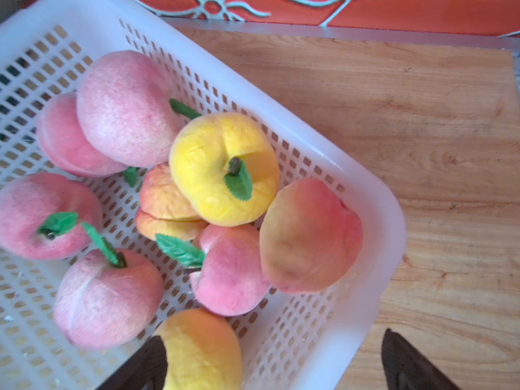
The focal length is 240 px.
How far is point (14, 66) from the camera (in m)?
0.212
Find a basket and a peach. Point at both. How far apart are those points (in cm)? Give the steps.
Basket: at (15, 377), depth ≈ 16.2 cm
Peach: at (311, 230), depth ≈ 14.3 cm
Offset in the image plane ≈ 21.8 cm
Depth offset = 16.2 − 14.3 = 1.9 cm
Total distance = √(offset in the image plane² + depth offset²) = √(21.8² + 1.9²) = 21.9 cm
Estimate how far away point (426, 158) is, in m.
0.278
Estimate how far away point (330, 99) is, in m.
0.302
